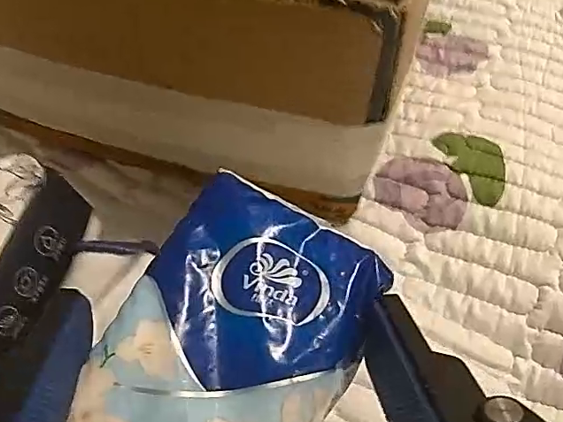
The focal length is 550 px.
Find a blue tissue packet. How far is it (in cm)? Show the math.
Location: (266, 293)
Opposite edges: (162, 246), (355, 359)
Span in the image = sqrt((355 - 162)**2 + (359 - 246)**2) = 224 px
Real span ~ 4.9 cm
Depth = focal length * real span / span in the image = 550 * 4.9 / 224 = 12.0 cm
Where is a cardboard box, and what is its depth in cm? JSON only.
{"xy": [266, 49], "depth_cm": 17.5}
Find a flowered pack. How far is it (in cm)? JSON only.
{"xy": [231, 349], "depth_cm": 10.7}
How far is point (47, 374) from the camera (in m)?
0.084
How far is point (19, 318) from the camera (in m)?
0.166
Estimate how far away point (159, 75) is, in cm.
19.8
